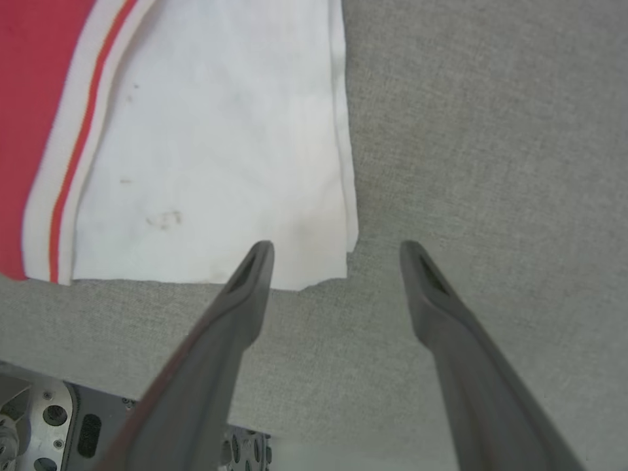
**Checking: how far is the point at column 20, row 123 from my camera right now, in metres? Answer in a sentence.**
Relative to the camera, the point at column 20, row 123 sits at a depth of 0.131 metres.

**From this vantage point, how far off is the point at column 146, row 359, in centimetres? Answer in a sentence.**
In this image, the depth of the point at column 146, row 359 is roughly 15.7 centimetres.

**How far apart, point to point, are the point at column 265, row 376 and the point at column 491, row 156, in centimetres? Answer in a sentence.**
A straight line from the point at column 265, row 376 to the point at column 491, row 156 would be 15.0 centimetres long.

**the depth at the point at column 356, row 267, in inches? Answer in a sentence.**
In this image, the depth of the point at column 356, row 267 is roughly 5.7 inches.

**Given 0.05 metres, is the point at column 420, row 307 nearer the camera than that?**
nope

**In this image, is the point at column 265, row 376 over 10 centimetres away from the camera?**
yep

